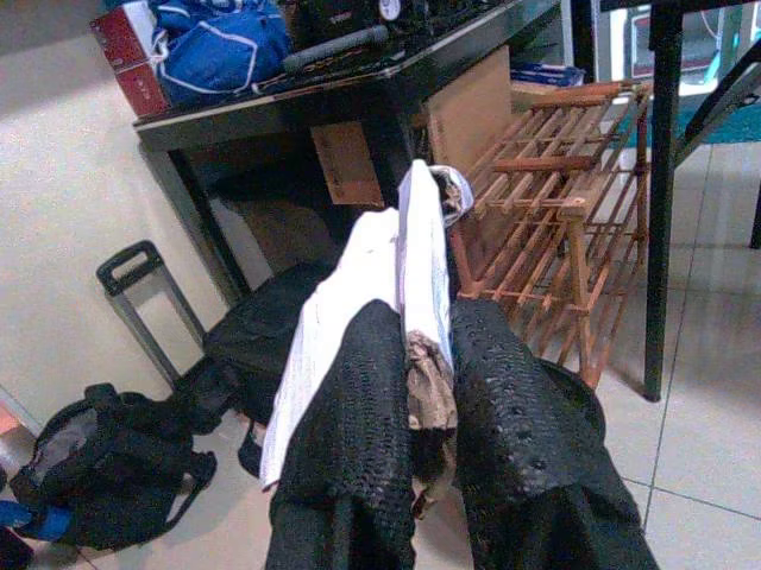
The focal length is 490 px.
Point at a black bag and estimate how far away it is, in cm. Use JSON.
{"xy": [114, 456], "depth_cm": 88.2}
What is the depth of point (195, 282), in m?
1.32
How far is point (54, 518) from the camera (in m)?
0.86
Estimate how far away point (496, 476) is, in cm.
6.1
